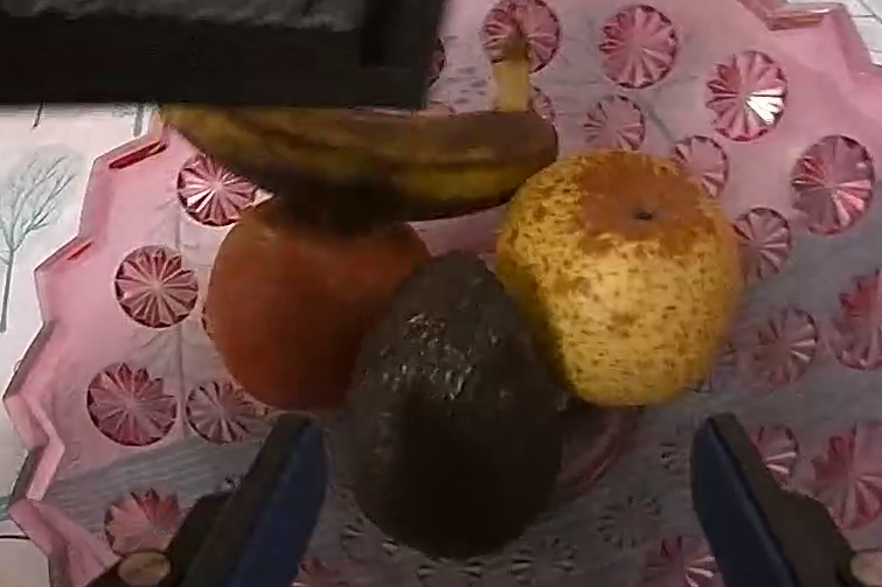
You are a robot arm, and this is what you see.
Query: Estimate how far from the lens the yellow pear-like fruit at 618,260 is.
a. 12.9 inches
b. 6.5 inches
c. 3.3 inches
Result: b.
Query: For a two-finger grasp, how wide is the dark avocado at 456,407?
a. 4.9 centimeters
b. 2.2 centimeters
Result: a.
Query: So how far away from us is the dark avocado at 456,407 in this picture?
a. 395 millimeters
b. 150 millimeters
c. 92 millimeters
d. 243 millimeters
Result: b.
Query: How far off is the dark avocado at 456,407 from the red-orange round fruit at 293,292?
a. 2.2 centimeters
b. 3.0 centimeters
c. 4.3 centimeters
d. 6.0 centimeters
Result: d.
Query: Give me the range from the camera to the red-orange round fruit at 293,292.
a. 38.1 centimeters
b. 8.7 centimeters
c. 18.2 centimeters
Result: c.
